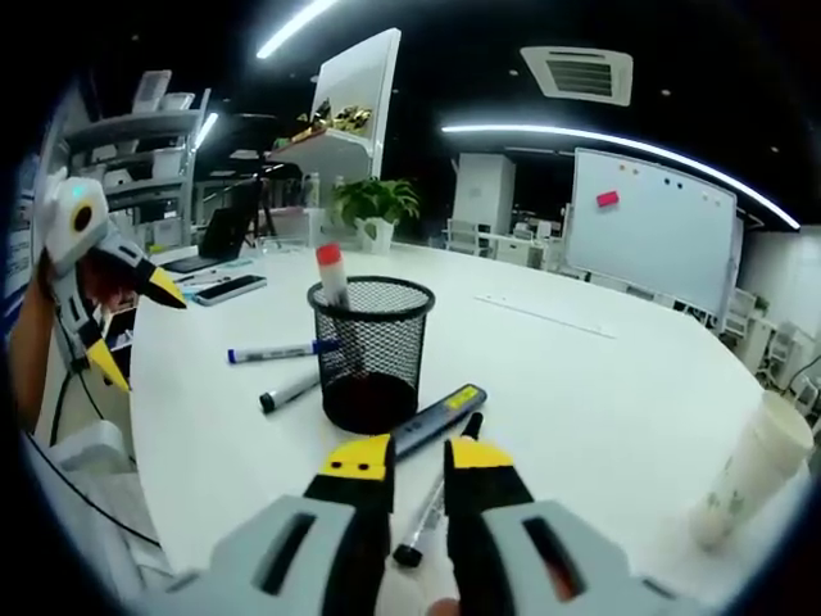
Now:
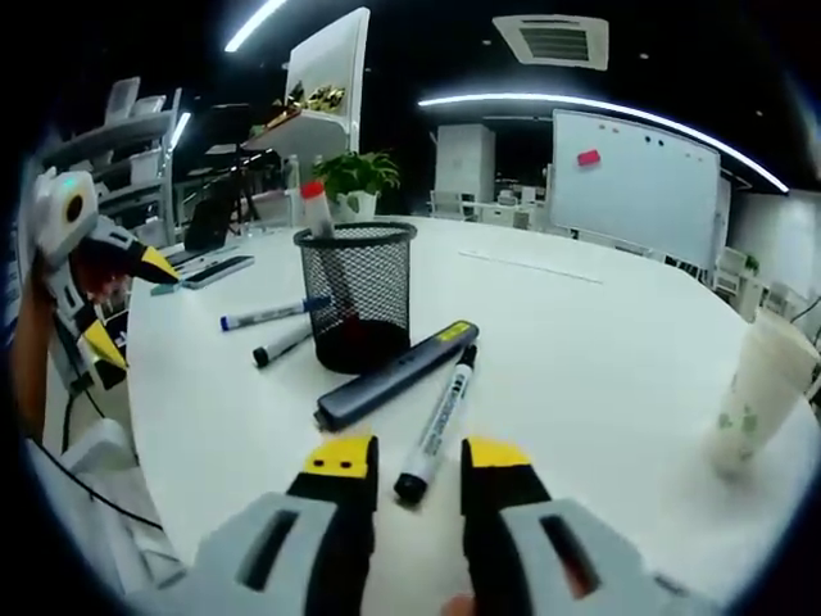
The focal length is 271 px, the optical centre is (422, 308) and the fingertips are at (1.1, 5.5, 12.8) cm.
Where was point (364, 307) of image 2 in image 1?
[376, 365]
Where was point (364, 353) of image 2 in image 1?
[371, 415]
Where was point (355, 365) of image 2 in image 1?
[361, 426]
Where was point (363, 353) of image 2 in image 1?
[370, 414]
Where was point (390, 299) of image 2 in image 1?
[402, 362]
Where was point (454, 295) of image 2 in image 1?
[466, 344]
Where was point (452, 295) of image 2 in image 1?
[463, 343]
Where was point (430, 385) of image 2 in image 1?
[434, 455]
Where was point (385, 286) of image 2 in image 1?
[398, 352]
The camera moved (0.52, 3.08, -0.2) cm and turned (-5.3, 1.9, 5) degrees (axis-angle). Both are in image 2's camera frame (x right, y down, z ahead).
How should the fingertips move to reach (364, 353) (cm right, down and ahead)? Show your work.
Match in image 1: (371, 415)
Lens distortion: too large to triangulate
Depth by eye: about 18.5 cm
Right of the camera = (x - centre x) * depth / focal length = (364 - 422) * 18.5 / 271 = -4.0 cm
Down from the camera = (y - centre y) * depth / focal length = (353 - 308) * 18.5 / 271 = 3.1 cm
Offset = (right, down, depth) - fingertips = (-4.0, 3.1, 18.5) - (1.1, 5.5, 12.8) = (-5.1, -2.4, 5.7) cm
Between the fingers? no
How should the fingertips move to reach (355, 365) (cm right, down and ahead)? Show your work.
Match in image 1: (361, 426)
Lens distortion: too large to triangulate
Depth by eye: about 18.7 cm
Right of the camera: about -4.8 cm
Down from the camera: about 4.1 cm
Offset = (right, down, depth) - fingertips = (-4.8, 4.1, 18.7) - (1.1, 5.5, 12.8) = (-5.9, -1.4, 5.9) cm
Between the fingers? no
